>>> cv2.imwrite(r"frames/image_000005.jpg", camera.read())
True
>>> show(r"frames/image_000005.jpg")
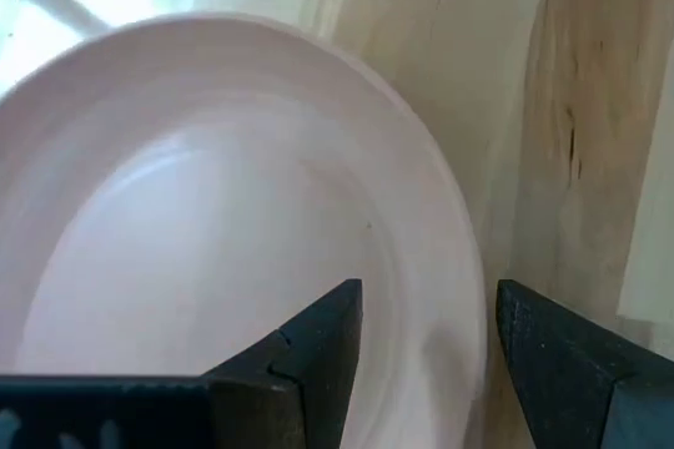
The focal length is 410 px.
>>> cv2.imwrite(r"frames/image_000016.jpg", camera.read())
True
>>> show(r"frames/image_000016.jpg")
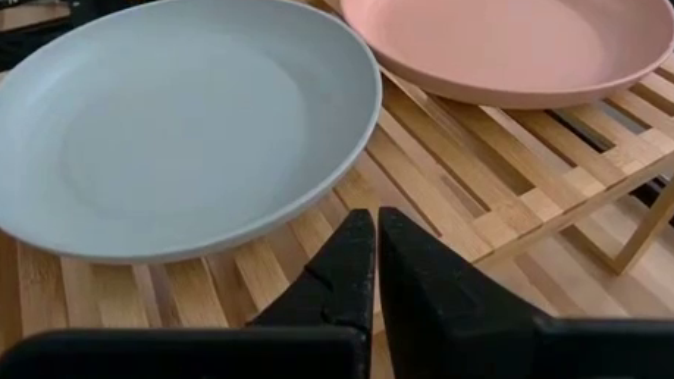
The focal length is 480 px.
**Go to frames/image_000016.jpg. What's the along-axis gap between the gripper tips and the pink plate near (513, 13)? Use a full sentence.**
Along the tool axis, the pink plate near (513, 13) sits beyond the tool tip by 9.1 in.

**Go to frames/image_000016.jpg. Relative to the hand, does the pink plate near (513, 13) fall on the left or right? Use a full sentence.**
Relative to the gripper, the pink plate near (513, 13) is on the right.

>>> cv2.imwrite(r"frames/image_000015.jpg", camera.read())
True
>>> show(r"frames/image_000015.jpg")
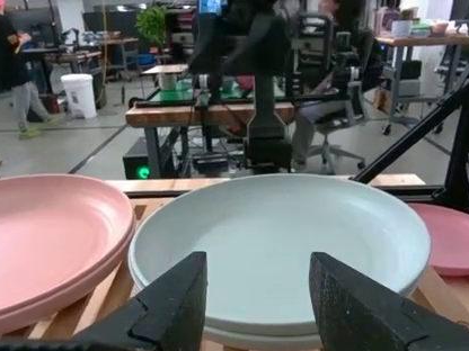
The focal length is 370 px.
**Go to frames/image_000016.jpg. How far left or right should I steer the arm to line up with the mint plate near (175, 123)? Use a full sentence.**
The off-center distance of the mint plate near (175, 123) from the gripper centerline is 3.6 in to the left.

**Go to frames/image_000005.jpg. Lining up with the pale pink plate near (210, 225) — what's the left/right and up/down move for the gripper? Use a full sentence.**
To face the pale pink plate near (210, 225) head-on, the hand should translate 3.0 in to the left and 0.3 in up.

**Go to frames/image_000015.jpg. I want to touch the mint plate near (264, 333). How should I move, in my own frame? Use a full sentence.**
Using the gripper's own axes, the move from the fingertips to the mint plate near (264, 333) is 0.2 in to the right, 2.3 in down and 1.7 in forward.

